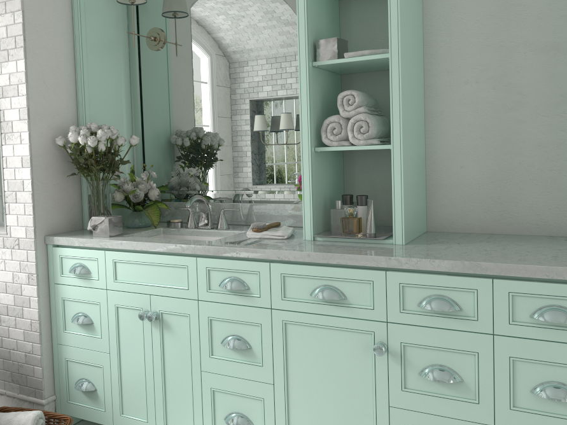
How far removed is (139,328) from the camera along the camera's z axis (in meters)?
2.96

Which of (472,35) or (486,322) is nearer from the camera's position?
(486,322)

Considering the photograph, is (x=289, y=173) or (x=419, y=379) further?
(x=289, y=173)

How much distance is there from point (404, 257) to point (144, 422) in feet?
5.55

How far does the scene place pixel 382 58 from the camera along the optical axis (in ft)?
8.39

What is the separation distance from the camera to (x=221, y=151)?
346cm

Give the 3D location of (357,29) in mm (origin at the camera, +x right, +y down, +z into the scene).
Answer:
(397, -983, 2994)

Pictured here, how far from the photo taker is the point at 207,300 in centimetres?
274

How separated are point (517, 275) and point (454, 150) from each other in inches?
36.3

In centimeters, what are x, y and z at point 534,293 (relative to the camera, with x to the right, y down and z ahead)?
(90, 29, 208)

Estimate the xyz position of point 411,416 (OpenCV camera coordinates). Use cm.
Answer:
(52, 82, 234)

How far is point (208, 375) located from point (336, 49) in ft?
5.55

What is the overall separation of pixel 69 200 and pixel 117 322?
0.84 meters

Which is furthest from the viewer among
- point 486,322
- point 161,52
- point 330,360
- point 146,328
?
point 161,52

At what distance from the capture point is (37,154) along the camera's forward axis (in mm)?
3138

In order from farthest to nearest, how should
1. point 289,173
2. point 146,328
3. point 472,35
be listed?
point 289,173
point 146,328
point 472,35

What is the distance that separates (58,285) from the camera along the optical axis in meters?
3.20

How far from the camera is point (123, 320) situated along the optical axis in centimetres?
301

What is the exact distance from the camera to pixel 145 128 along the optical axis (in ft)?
12.2

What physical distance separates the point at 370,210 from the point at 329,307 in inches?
19.9

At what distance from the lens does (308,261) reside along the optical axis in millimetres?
2466

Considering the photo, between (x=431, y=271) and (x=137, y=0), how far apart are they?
2.48 m

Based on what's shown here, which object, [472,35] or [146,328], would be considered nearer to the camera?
[472,35]
